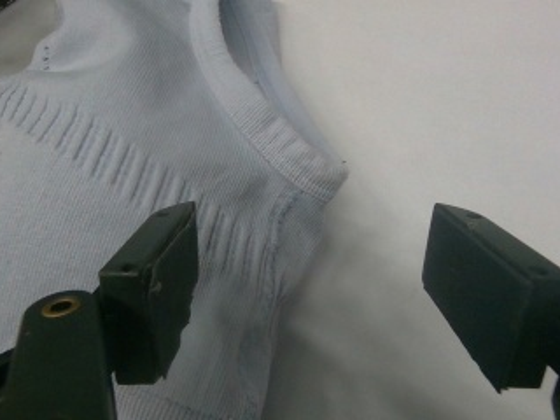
Query: I need to know which is nearer the camera, the spot at (489, 139) or the ribbed cuff at (275, 132).
Result: ribbed cuff at (275, 132)
Query: I need to know which is nearer the camera, the spot at (522, 77) or the spot at (228, 195).
Result: spot at (228, 195)
Query: I need to know which is nearer the camera, the spot at (30, 189) or the spot at (531, 86).
Result: spot at (30, 189)
Query: I need to know which is nearer the camera, the spot at (438, 79) or the spot at (336, 314).
Result: spot at (336, 314)
Query: What is the distance between the ribbed cuff at (275, 132) and the spot at (489, 139), measured point to point in centimeters? Just the number.
Result: 11.1
